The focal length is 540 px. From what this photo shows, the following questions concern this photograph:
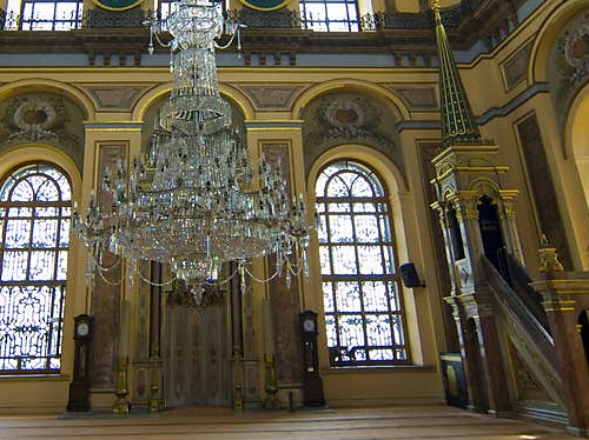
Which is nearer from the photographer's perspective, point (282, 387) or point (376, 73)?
point (282, 387)

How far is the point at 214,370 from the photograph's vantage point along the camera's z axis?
7.07 metres

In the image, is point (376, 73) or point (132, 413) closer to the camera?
point (132, 413)

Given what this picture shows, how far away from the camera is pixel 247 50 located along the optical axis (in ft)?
26.5

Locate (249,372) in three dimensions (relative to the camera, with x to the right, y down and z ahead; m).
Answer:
(-0.60, 1.87, 6.94)

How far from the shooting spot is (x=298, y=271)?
7341 millimetres

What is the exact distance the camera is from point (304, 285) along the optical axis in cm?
739

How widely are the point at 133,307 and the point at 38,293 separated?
140cm

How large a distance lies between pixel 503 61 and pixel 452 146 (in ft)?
7.85

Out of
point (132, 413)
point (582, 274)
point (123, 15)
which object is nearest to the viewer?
point (582, 274)

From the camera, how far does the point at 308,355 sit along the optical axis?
702 centimetres

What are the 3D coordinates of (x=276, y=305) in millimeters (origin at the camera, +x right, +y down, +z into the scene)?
(-271, 1091, 7225)

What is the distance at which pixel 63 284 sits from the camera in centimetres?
705

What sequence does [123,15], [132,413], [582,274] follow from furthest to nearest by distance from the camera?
[123,15], [132,413], [582,274]

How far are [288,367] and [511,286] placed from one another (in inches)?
109

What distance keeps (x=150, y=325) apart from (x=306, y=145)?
3.39 metres

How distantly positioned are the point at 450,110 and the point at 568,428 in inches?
139

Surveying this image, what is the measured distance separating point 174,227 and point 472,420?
135 inches

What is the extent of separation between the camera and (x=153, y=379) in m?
6.62

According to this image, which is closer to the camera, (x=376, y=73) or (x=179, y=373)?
(x=179, y=373)

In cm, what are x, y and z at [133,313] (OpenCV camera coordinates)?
(-208, 121, 688)

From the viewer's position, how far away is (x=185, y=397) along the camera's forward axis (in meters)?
6.92

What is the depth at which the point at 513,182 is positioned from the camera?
25.1ft
